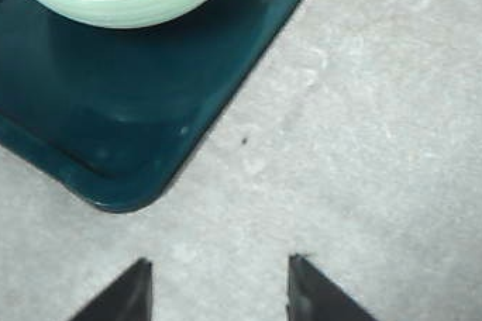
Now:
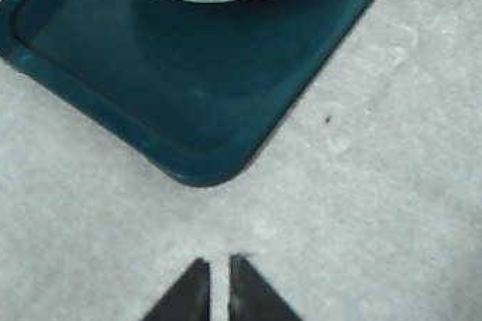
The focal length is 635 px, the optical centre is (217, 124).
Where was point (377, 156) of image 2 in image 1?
[291, 176]
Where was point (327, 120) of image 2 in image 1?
[244, 141]
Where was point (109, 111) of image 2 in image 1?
[24, 140]
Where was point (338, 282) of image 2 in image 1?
[258, 301]
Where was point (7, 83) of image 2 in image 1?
out of view
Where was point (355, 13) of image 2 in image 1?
[268, 36]
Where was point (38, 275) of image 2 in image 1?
out of view
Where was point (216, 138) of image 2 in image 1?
[134, 163]
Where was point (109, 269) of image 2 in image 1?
[26, 302]
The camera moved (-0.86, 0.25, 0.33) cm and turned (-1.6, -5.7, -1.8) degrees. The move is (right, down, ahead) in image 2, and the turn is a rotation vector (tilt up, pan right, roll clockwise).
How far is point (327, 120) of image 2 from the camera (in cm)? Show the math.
Same point in image 1: (244, 141)
Lens distortion: small
With the camera's turn undone = (244, 141) rotated by (1.6, 5.7, 1.8) degrees = (307, 125)
Shift in x = 307 - 327 = -20 px
Pixels from centre = 307 - 217 = 90 px
Depth = (focal length * move right - pixels from centre * move ahead) / shift = (635 * (-0.86) - 90 * 0.33) / (-20) = (-546.1 - 29.7) / (-20) = -575.8 / (-20) = 28.8 cm
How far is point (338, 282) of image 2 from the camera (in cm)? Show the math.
Same point in image 1: (258, 301)
Lens distortion: small
With the camera's turn undone = (258, 301) rotated by (1.6, 5.7, 1.8) degrees = (316, 286)
Shift in x = 316 - 338 = -22 px
Pixels from centre = 316 - 217 = 99 px
Depth = (focal length * move right - pixels from centre * move ahead) / shift = (635 * (-0.86) - 99 * 0.33) / (-22) = (-546.1 - 32.67) / (-22) = -578.77 / (-22) = 26.3 cm
